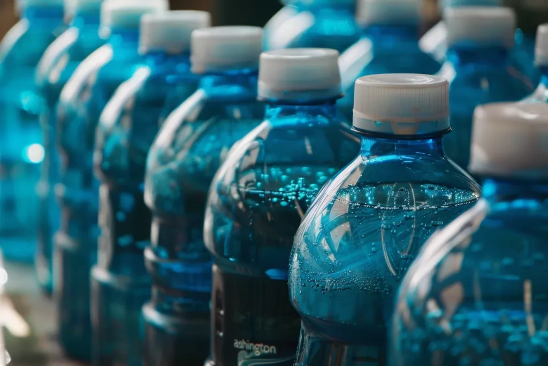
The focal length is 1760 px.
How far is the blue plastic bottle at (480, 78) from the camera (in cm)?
67.2
